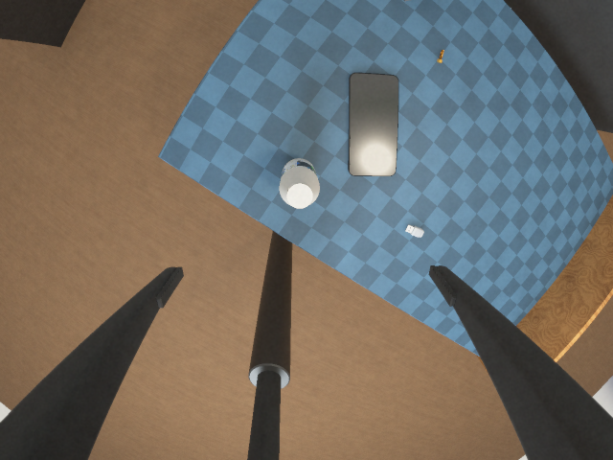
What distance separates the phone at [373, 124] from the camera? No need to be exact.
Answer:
Around 0.44 metres.
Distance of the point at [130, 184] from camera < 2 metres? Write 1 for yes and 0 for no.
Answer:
1
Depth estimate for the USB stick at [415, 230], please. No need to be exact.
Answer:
The USB stick at [415, 230] sits about 0.51 metres away.
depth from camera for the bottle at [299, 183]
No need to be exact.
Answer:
The bottle at [299, 183] sits about 0.36 metres away.
